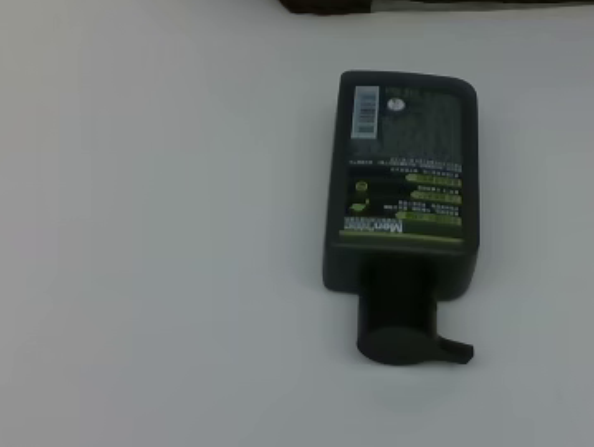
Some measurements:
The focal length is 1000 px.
1. So is pixel <459, 427> further from the camera than 20 centimeters, would you say? (yes/no)
yes
2. Measure pixel <556, 239> to pixel <86, 436>, straight line.
roughly 21.9 centimeters
3. Depth to pixel <86, 436>, please.
roughly 39.0 centimeters
4. Tell me if pixel <470, 214> is beyond 80 centimeters from the camera. (yes/no)
no
5. How much distance separates the camera from pixel <522, 313>?
roughly 42.5 centimeters
6. Camera distance of pixel <235, 53>?
roughly 51.1 centimeters
7. What distance is there between pixel <303, 292> and pixel <470, 214>?
roughly 7.9 centimeters
